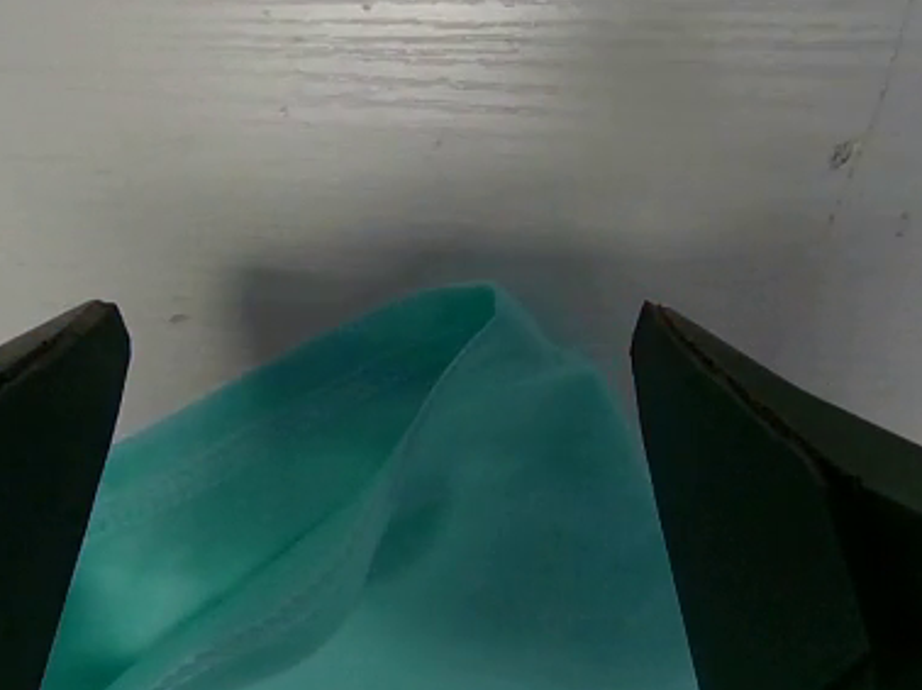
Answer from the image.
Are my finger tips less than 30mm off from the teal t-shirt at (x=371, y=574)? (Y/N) N
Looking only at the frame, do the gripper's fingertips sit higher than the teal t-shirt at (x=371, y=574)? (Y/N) Y
